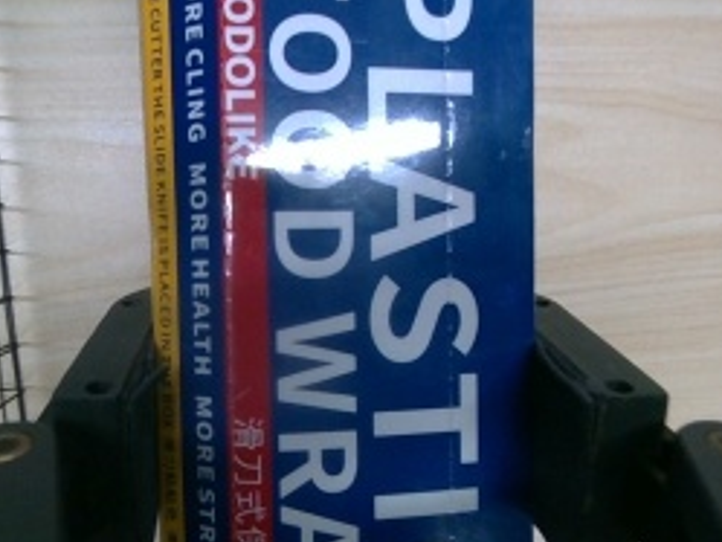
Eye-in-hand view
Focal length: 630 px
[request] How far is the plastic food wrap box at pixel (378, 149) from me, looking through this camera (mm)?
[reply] Approximately 79 millimeters.
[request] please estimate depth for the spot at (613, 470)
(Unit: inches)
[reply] Approximately 3.0 inches.
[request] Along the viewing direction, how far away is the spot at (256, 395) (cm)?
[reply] Approximately 7.6 centimeters.
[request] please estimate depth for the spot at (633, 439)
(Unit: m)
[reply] Approximately 0.076 meters.
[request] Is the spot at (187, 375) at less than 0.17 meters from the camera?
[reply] Yep.
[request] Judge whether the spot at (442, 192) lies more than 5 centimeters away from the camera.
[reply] Yep.
